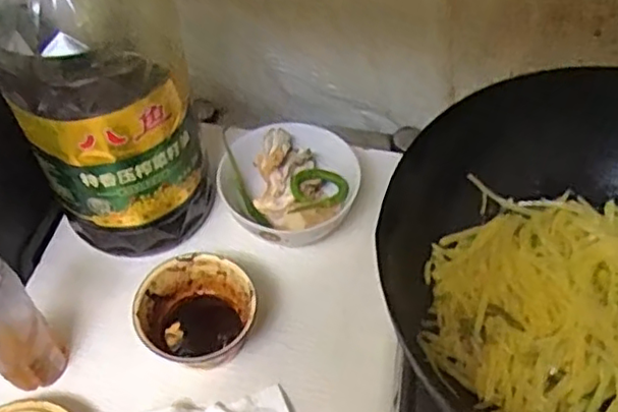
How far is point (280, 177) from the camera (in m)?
0.645
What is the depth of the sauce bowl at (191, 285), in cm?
61.5
